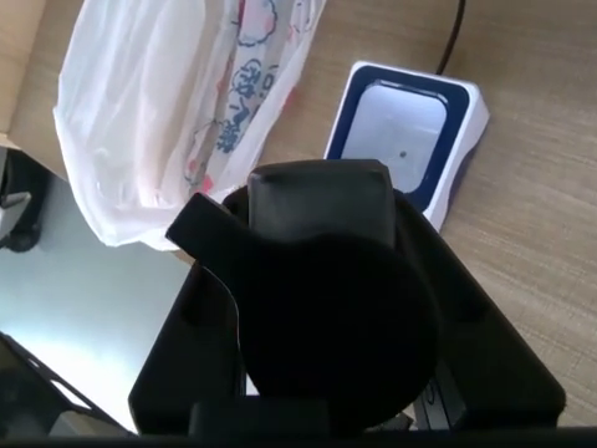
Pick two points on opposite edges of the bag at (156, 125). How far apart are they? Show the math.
Actual span ≈ 18.7 cm
Opposite edges: (56, 125), (273, 125)
Span in the image = 273 - 56 = 217 px
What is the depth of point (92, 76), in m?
0.358
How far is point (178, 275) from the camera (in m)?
1.439
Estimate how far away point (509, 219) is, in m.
0.302
